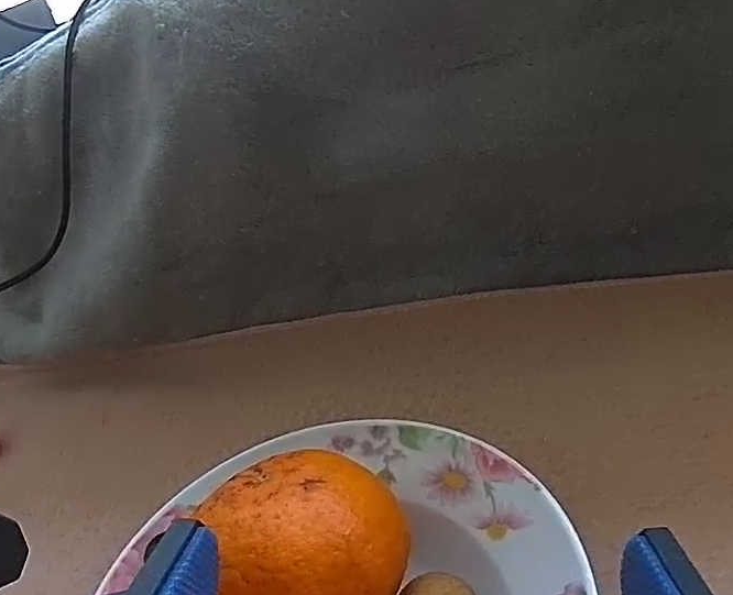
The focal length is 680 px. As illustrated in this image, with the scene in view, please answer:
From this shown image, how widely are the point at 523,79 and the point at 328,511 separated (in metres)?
0.16

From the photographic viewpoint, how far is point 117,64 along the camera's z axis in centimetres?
28.0

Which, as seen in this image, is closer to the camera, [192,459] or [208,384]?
[192,459]

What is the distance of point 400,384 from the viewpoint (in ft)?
0.96

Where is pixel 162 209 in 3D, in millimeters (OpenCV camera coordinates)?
(-92, -41, 297)

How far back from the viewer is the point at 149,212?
301 millimetres

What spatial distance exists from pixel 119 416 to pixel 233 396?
0.263 feet

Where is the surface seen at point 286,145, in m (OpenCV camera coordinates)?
(-0.032, -0.062, 0.269)

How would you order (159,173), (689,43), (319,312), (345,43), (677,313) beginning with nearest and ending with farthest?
(689,43) → (345,43) → (677,313) → (159,173) → (319,312)

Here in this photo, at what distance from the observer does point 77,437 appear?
36.0 cm

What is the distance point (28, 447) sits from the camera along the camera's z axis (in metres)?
0.37

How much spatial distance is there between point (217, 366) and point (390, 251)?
0.12 meters

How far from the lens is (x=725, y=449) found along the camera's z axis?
8.19 inches

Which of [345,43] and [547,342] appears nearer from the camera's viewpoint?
[345,43]

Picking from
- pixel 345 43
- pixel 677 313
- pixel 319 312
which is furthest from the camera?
pixel 319 312

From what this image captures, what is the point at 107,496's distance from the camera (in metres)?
0.31

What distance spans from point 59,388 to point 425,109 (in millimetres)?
302

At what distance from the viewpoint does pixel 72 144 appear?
0.31 m

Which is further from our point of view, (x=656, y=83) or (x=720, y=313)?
(x=720, y=313)

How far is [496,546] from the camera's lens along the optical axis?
19.7 centimetres

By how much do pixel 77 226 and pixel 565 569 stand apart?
0.29 m

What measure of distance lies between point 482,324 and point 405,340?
0.04 meters

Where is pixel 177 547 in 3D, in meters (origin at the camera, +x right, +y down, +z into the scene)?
(-0.032, 0.041, 0.104)
